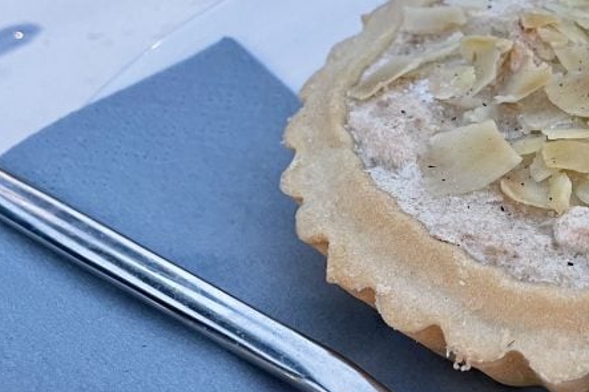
<question>What distance is the toasted almond flake near (400, 68) from the camera at?
A. 26 millimeters
B. 115 millimeters
C. 242 millimeters
D. 55 millimeters</question>
<answer>C</answer>
<question>Looking at this photo, what's the depth of point (345, 311)?
A. 65 millimeters
B. 429 millimeters
C. 229 millimeters
D. 122 millimeters</question>
<answer>C</answer>
<question>What's the range from the camera to point (495, 278)?
A. 213 millimeters
B. 1002 millimeters
C. 2171 millimeters
D. 462 millimeters</question>
<answer>A</answer>
<question>Tell me the distance from the viewpoint to point (262, 372).
A. 216 millimeters
B. 400 millimeters</question>
<answer>A</answer>
<question>how about point (206, 335), is it farther than 420 millimeters from the camera
A. Yes
B. No</question>
<answer>B</answer>
